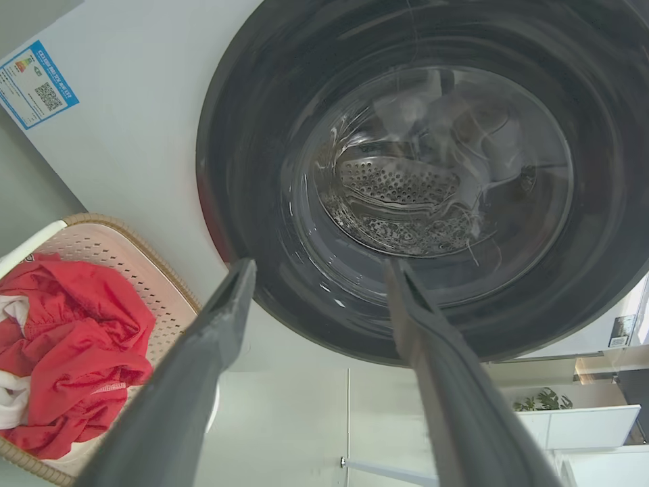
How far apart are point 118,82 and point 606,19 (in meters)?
0.410

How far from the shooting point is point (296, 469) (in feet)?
2.809

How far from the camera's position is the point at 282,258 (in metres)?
0.407

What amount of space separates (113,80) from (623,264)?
0.540 m

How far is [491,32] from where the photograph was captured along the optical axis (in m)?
0.245

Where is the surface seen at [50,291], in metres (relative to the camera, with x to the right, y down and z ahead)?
(-0.314, 0.055, 0.358)

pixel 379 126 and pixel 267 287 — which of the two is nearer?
pixel 379 126

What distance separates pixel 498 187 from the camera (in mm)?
354

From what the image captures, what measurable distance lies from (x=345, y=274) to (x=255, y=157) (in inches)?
7.85

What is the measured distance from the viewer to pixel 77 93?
33.7 centimetres

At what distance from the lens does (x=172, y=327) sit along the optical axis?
18.51 inches

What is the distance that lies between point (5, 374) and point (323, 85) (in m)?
0.421

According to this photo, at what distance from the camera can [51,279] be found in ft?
1.179

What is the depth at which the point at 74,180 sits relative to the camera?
15.98 inches

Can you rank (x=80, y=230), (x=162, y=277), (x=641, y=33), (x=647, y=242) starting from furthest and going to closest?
(x=162, y=277)
(x=80, y=230)
(x=647, y=242)
(x=641, y=33)

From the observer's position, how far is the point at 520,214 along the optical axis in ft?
1.170

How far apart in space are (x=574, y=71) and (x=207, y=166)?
0.319 metres

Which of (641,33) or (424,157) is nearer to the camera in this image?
(641,33)

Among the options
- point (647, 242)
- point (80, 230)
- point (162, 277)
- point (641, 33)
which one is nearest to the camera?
point (641, 33)

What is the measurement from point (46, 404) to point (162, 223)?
0.757 feet

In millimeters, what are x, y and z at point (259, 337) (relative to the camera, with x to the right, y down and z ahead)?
(-110, 158, 546)

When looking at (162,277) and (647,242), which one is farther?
(162,277)

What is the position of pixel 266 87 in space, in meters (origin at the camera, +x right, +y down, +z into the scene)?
(-0.050, -0.134, 0.287)
